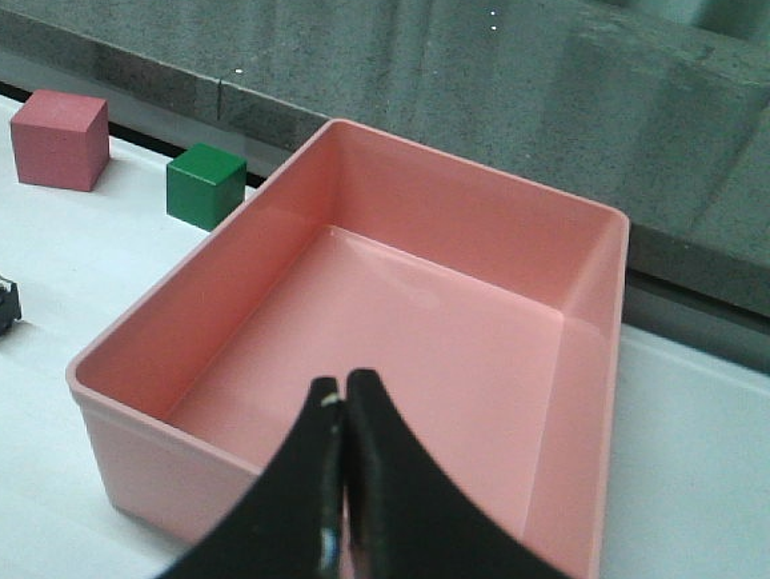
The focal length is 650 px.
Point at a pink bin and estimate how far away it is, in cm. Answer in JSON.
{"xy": [356, 327], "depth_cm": 48.5}
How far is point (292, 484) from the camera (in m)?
0.08
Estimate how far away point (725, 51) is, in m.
0.91
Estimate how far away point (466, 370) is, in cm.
47.0
